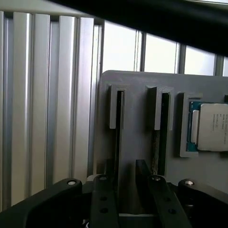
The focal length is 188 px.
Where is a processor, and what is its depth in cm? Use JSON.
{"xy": [216, 126], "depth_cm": 16.3}
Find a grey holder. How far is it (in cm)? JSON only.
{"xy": [140, 85], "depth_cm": 17.1}
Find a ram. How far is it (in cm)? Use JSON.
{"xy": [119, 133], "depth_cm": 16.6}
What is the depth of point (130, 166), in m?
0.174
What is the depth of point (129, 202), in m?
0.174
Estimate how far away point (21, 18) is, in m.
0.164
